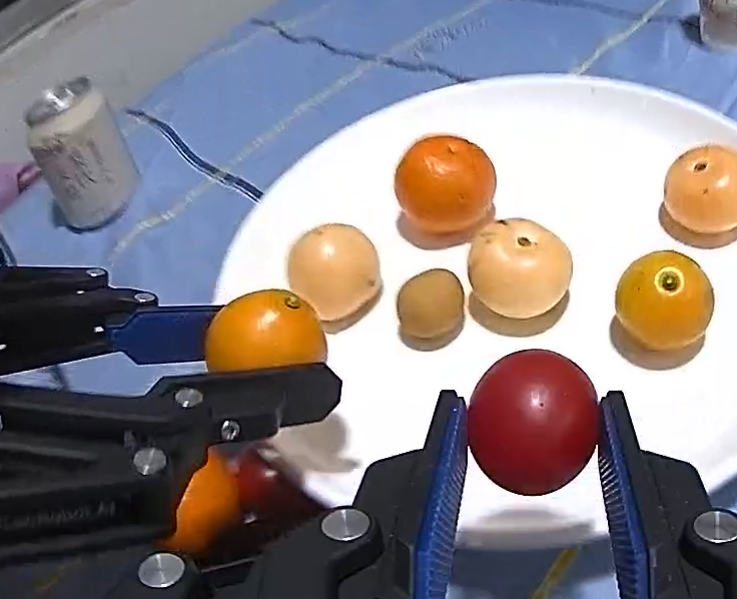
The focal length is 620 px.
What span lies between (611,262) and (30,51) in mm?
1325

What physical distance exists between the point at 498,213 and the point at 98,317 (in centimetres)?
19.1

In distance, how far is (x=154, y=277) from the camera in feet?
1.13

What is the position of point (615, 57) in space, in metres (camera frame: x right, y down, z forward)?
(0.174, -0.177, 0.398)

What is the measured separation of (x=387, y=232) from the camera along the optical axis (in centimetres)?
30.4

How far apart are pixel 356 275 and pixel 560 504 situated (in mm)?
122

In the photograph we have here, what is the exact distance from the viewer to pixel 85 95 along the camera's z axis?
0.37 metres

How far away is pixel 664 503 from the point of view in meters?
0.08

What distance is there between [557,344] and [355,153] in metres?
0.15

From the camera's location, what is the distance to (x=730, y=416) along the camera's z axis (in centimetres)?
17.6

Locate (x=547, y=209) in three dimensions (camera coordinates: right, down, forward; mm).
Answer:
(86, -43, 287)

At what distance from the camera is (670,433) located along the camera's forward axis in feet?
0.61

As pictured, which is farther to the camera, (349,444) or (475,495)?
(349,444)

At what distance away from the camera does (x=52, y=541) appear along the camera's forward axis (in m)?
0.10

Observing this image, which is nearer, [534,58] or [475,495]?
[475,495]

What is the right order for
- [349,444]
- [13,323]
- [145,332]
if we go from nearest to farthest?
[13,323] < [145,332] < [349,444]

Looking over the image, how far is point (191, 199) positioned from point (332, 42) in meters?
0.22

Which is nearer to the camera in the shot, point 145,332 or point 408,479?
point 408,479

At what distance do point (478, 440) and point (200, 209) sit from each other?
30.5 cm

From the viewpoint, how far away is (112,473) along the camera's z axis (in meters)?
0.11

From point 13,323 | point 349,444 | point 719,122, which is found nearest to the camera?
point 13,323

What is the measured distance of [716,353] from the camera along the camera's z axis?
0.20 metres

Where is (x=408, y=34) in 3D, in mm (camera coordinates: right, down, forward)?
(26, -226, 498)
